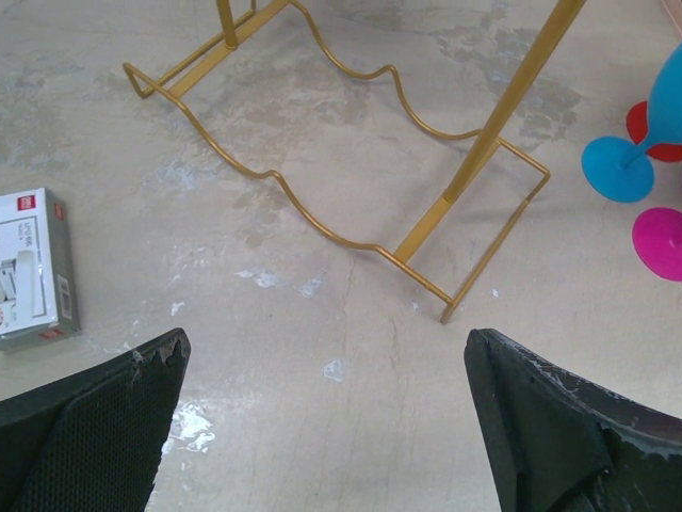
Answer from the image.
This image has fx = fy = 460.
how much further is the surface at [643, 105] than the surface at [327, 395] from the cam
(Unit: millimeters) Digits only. 119
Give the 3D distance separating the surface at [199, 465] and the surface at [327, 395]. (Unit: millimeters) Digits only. 103
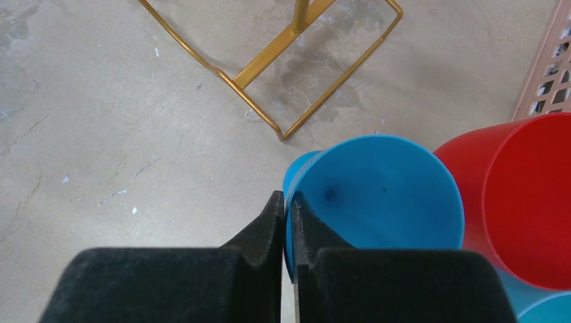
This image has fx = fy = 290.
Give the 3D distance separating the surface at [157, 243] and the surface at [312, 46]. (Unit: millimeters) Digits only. 249
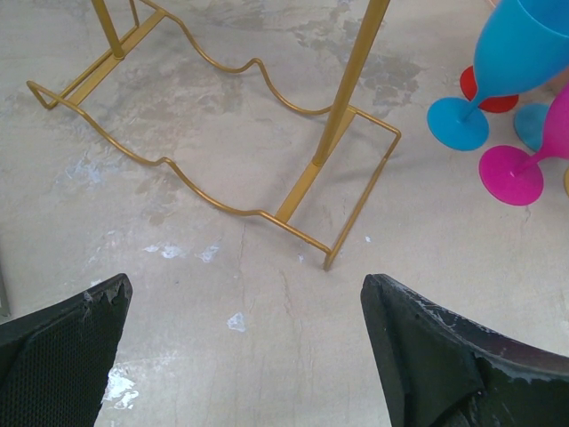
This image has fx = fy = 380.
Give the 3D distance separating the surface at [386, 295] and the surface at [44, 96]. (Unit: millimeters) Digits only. 438
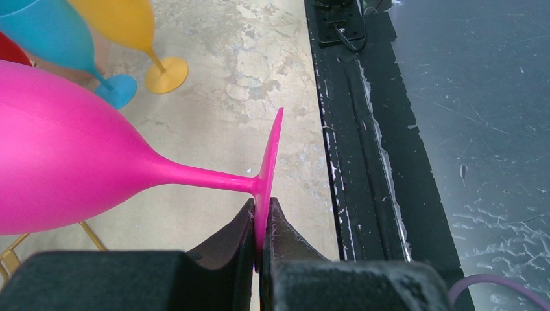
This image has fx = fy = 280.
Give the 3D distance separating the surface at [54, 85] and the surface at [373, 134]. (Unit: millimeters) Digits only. 312
